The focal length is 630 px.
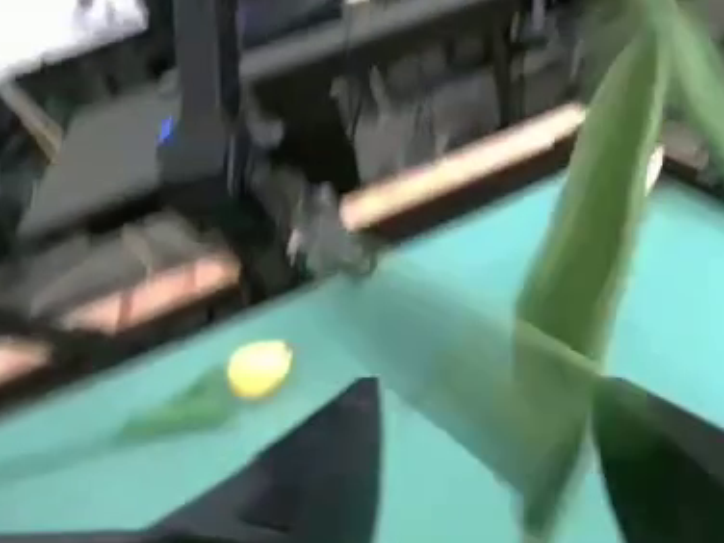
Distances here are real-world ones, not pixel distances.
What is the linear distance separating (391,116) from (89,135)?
2.284m

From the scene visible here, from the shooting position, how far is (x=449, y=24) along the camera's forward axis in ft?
2.790

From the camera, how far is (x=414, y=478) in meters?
0.367

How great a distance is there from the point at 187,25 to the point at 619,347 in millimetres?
414

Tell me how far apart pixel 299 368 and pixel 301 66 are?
48.4 cm

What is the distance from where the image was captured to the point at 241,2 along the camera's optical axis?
41.89 inches

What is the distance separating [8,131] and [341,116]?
2.732 meters

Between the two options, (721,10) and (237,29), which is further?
(721,10)

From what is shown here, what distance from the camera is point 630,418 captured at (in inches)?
3.33

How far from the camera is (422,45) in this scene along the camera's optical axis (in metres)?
0.857

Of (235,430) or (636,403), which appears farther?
(235,430)

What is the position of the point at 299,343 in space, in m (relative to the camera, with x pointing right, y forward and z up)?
(-0.049, 0.515, -0.059)

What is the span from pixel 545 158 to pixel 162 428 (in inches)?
17.46

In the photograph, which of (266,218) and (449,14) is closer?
(266,218)

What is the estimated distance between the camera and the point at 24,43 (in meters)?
2.768

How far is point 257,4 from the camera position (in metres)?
1.017

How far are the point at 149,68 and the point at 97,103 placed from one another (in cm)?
28.1

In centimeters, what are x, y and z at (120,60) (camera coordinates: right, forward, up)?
(-105.0, 293.9, 92.7)

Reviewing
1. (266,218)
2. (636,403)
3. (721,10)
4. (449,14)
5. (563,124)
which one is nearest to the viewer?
(636,403)

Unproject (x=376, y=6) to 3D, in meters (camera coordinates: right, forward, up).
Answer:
(0.024, 0.922, 0.383)

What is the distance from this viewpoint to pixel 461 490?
0.348 m

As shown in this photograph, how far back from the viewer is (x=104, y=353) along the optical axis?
56.6cm

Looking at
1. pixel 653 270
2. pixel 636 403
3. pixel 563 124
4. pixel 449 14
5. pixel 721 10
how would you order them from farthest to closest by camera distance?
pixel 721 10
pixel 449 14
pixel 563 124
pixel 653 270
pixel 636 403
